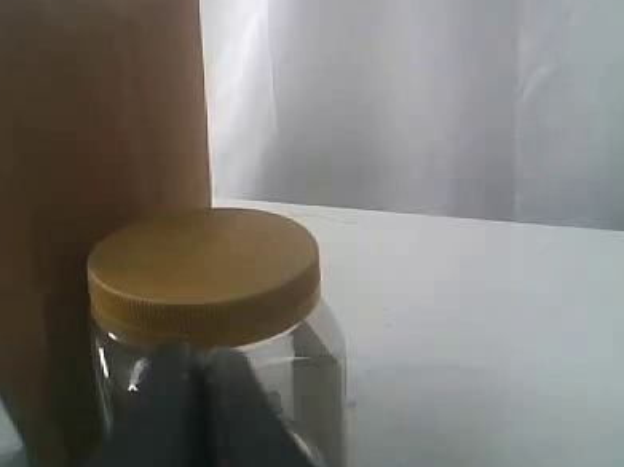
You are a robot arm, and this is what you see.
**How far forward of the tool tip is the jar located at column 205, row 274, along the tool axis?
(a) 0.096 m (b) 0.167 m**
b

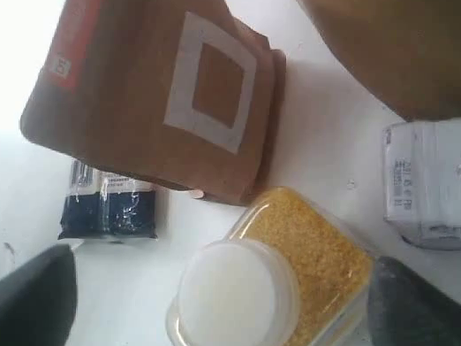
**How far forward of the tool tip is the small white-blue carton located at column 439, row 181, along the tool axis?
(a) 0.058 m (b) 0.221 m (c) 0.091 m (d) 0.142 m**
a

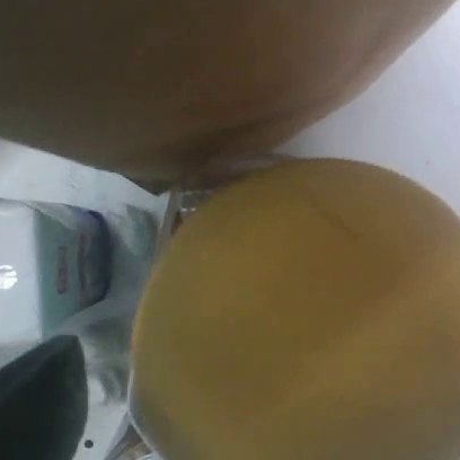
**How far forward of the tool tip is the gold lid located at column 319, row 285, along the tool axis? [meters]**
0.016 m

